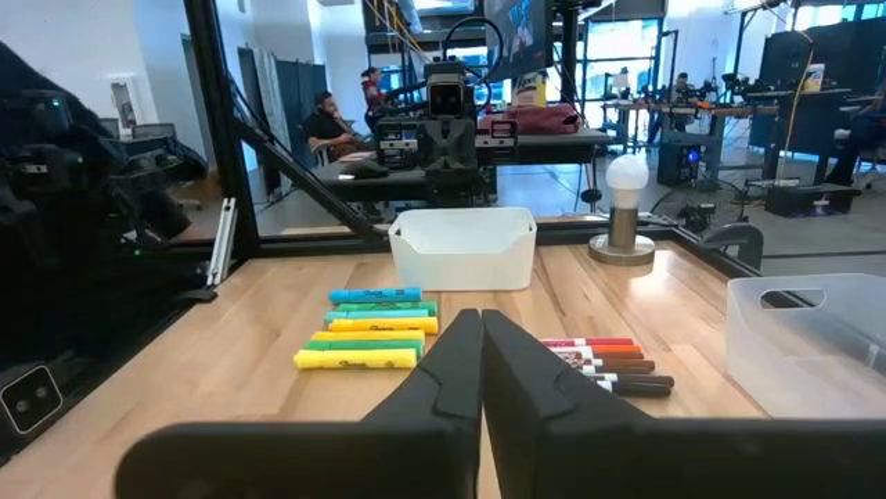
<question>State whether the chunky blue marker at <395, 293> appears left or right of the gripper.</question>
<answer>Left</answer>
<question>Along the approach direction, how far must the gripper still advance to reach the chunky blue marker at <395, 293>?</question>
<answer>40.3 centimetres</answer>
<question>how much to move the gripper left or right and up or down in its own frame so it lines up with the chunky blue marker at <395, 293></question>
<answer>Left by 6.4 centimetres; down by 18.4 centimetres</answer>
